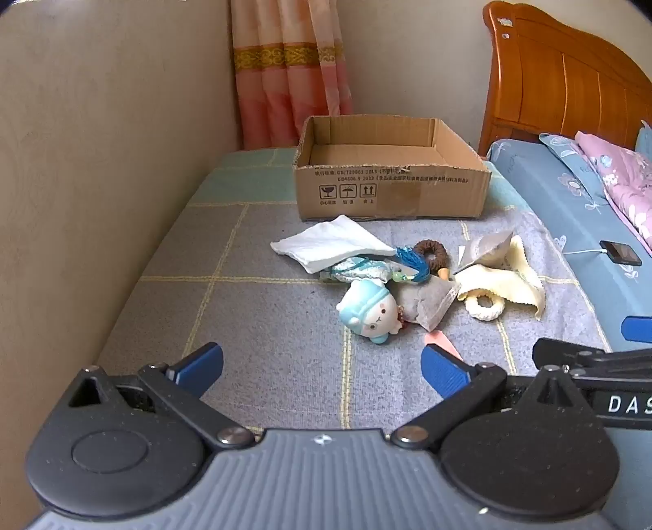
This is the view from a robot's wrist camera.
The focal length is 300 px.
Can you estimate how far the spot at (352, 404) is from the spot at (442, 314)? (Unit: millimeters) Leave out the unit.
Answer: 115
Which lies at the greater depth: the spot at (498, 215) or the spot at (308, 124)?
Answer: spot at (308, 124)
Depth estimate for the spot at (266, 78), please. (Unit: millimeters) Leave out the unit.
Answer: 679
How far back from the spot at (352, 404) is the spot at (532, 144) along the optical axis? (Unit: millimeters) Leave out the unit.
Answer: 718
Farther one, the spot at (148, 159) or the spot at (442, 314)?
Answer: spot at (148, 159)
Measure the spot at (532, 144) to the spot at (148, 159), straight line. (Unit: millimeters) Leave out the unit.
Answer: 1299
I'm wondering how far the spot at (308, 124) is from the spot at (498, 215). (Unit: millimeters) Leave out the unit.
Answer: 341
